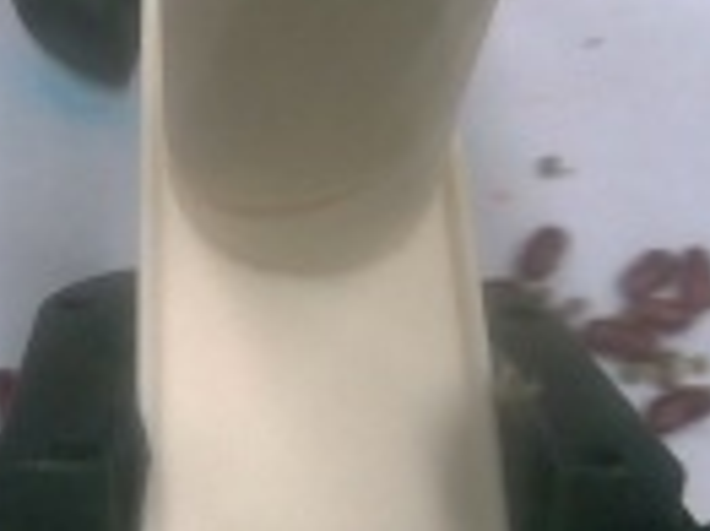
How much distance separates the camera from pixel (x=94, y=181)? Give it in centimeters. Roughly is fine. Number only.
25

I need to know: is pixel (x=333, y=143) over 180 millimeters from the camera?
no

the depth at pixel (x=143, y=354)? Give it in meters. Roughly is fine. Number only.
0.09

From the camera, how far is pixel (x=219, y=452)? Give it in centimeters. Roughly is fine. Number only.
9

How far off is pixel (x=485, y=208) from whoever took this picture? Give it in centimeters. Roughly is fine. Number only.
27

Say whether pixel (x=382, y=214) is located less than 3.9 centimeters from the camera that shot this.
no

